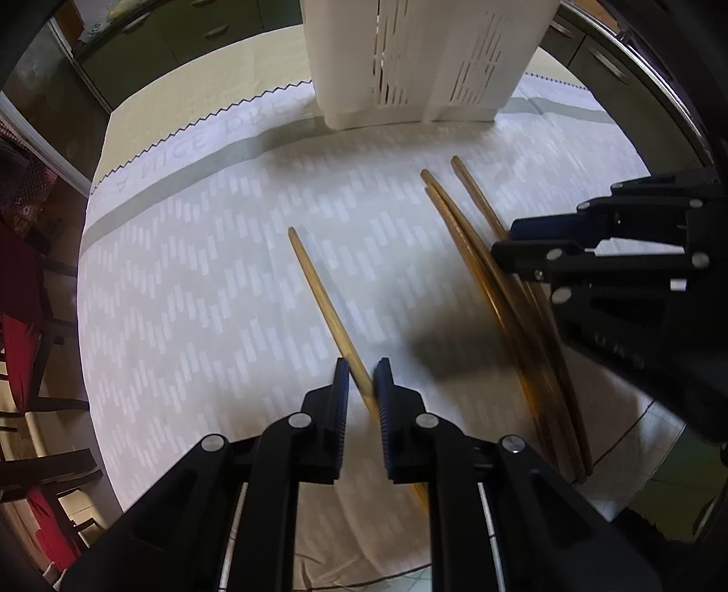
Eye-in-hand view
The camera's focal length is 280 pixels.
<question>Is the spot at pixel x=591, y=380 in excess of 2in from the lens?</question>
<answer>Yes.</answer>
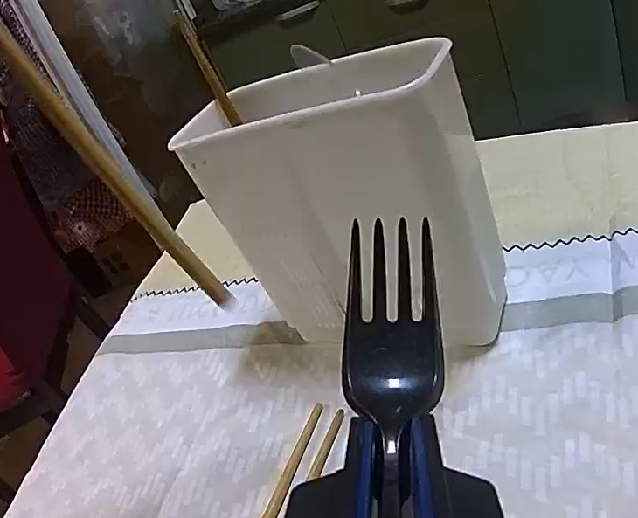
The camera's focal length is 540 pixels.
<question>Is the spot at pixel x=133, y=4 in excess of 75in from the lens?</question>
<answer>No.</answer>
